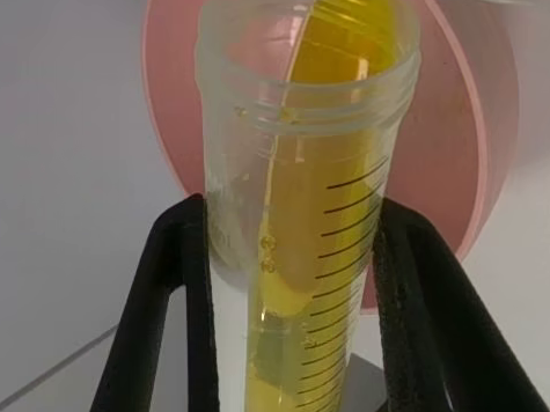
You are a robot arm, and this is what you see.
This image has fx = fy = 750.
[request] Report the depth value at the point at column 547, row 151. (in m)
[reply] approx. 0.297 m
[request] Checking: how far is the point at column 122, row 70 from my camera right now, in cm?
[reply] approx. 38.0 cm
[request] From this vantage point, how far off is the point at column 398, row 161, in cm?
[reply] approx. 32.4 cm
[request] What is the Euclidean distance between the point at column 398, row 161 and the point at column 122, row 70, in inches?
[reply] approx. 5.9 in
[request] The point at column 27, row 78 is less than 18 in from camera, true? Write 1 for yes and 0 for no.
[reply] 1
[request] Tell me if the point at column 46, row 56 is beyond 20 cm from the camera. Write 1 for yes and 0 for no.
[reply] 1
